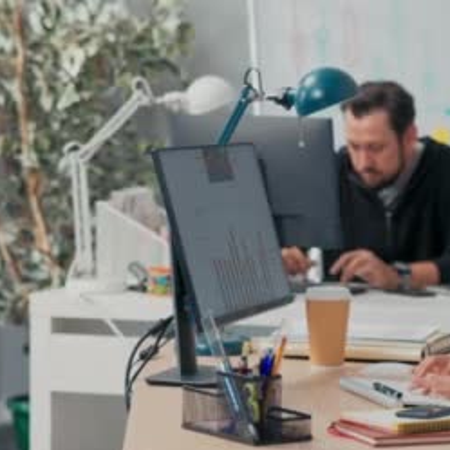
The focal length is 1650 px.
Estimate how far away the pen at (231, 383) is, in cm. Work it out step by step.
Edges: (210, 312), (250, 440)
Real size across the line of sight ~ 17.2 cm
Apparent size = sqrt((250 - 210)**2 + (440 - 312)**2) = 134 px
Depth = focal length * real size / apparent size = 1650 * 17.2 / 134 = 211.8 cm
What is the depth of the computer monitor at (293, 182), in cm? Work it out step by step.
Edges: (286, 116), (286, 246)
Real size across the line of sight ~ 27.7 cm
Apparent size = 246 - 116 = 130 px
Depth = focal length * real size / apparent size = 1650 * 27.7 / 130 = 351.6 cm
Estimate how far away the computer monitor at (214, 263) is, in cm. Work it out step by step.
Edges: (212, 145), (211, 383)
Real size across the line of sight ~ 37.9 cm
Apparent size = sqrt((212 - 211)**2 + (383 - 145)**2) = 238 px
Depth = focal length * real size / apparent size = 1650 * 37.9 / 238 = 262.8 cm
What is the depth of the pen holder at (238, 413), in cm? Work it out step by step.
Edges: (181, 406), (311, 416)
Real size across the line of sight ~ 16.7 cm
Apparent size = sqrt((311 - 181)**2 + (416 - 406)**2) = 130 px
Depth = focal length * real size / apparent size = 1650 * 16.7 / 130 = 212.0 cm
